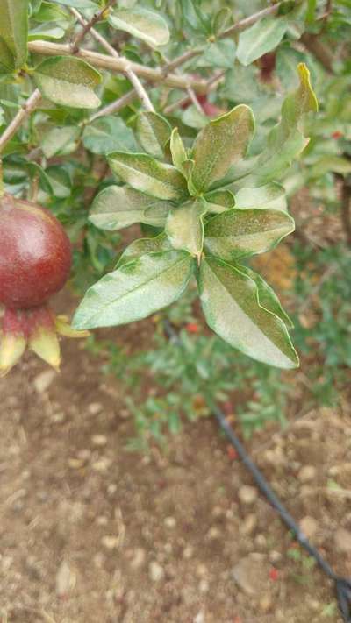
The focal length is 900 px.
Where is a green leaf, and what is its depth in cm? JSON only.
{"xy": [135, 290], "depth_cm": 38.6}
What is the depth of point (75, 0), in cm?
41.2
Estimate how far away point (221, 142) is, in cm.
39.9
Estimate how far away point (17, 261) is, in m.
0.41
